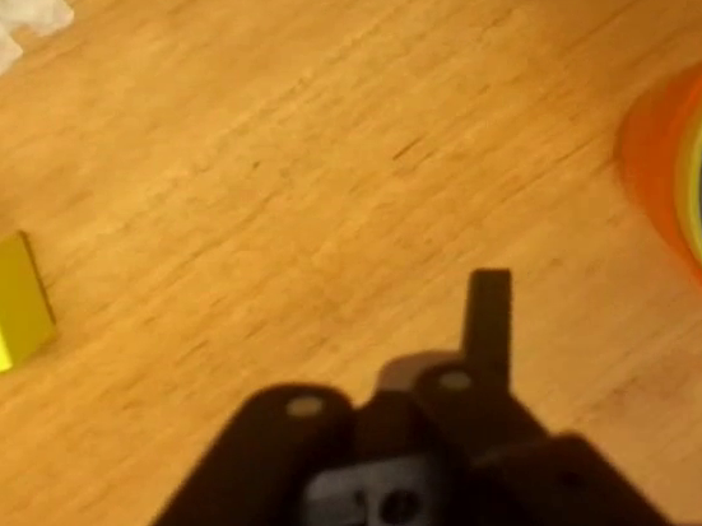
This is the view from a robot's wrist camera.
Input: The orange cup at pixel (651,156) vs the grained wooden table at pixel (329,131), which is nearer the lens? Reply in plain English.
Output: That would be the orange cup.
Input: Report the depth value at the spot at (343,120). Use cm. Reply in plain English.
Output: Around 30.1 cm.
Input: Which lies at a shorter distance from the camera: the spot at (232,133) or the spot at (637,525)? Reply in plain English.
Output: It looks like the spot at (637,525) is nearer.
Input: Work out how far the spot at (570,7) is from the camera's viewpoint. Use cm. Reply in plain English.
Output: 29.1 cm, roughly.
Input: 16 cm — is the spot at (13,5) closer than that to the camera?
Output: no
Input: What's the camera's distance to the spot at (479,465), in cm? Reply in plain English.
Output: About 10.1 cm from the camera.
